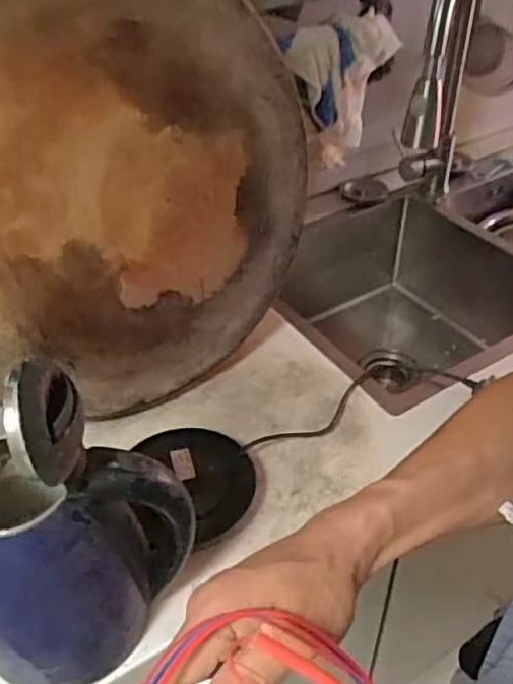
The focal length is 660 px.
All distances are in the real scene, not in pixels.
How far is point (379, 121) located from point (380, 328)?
1.258 feet

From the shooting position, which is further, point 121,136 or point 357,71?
point 357,71

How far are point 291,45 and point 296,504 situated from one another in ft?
1.878

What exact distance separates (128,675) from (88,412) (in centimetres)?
29.6

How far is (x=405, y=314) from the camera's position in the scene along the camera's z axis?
1.277 m

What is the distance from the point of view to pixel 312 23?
0.870m

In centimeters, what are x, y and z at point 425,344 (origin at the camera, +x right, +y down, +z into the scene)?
(31.3, 0.6, 123.1)

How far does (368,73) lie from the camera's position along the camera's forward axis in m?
0.928

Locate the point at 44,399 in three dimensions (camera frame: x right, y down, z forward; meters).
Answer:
(-0.137, 0.038, 0.420)

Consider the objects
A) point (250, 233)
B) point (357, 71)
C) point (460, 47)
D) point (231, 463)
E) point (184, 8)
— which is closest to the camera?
point (184, 8)

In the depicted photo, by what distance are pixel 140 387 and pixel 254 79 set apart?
36.7 cm

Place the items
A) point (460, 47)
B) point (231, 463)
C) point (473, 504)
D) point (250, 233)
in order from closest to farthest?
1. point (473, 504)
2. point (231, 463)
3. point (250, 233)
4. point (460, 47)

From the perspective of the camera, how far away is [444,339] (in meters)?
1.225

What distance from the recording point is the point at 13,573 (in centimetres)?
46.4

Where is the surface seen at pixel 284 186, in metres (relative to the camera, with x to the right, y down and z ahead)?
(0.034, -0.186, 0.804)

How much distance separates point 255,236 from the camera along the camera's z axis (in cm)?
79.9

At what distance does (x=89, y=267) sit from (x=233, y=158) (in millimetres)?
201

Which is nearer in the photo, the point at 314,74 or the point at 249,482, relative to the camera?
the point at 249,482

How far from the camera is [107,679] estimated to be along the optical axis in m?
0.566

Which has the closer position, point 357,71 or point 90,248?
point 90,248

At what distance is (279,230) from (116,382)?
0.271m

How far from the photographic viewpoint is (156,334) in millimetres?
771

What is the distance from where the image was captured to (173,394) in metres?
0.814
